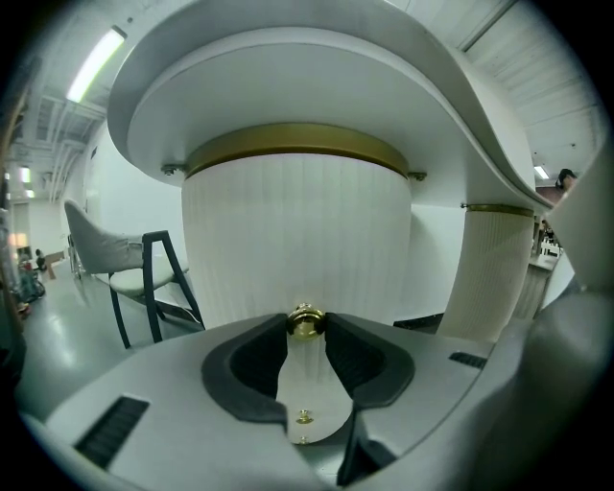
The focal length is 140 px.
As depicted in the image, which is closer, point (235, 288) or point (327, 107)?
point (327, 107)

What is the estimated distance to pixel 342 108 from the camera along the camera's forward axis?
74 mm

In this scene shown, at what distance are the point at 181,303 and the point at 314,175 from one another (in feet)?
4.17

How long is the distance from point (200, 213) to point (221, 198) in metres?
0.03

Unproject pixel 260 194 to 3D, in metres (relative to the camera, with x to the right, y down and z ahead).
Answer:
(-0.032, -0.034, 0.097)

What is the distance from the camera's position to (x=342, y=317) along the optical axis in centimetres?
9.1

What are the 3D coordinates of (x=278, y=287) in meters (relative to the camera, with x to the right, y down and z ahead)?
(-0.021, 0.033, 0.105)

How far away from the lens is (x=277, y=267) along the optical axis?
0.10m

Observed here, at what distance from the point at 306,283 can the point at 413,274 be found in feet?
2.53

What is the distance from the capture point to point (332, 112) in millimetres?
78

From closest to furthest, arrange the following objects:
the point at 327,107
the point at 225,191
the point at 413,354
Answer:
the point at 413,354 < the point at 327,107 < the point at 225,191

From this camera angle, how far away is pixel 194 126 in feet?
0.25

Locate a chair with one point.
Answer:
(126, 268)

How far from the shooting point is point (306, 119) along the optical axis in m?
0.09

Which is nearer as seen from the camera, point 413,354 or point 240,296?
point 413,354

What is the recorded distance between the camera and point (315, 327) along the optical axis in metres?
0.10

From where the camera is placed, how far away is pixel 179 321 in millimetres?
806

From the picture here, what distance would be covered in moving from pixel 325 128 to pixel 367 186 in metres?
0.05
